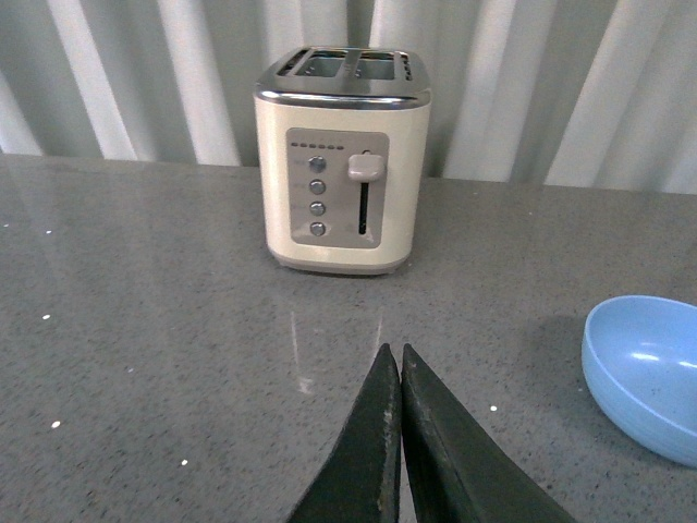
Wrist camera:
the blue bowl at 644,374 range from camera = 34cm.
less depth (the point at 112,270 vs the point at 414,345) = The point at 414,345.
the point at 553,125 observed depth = 64cm.
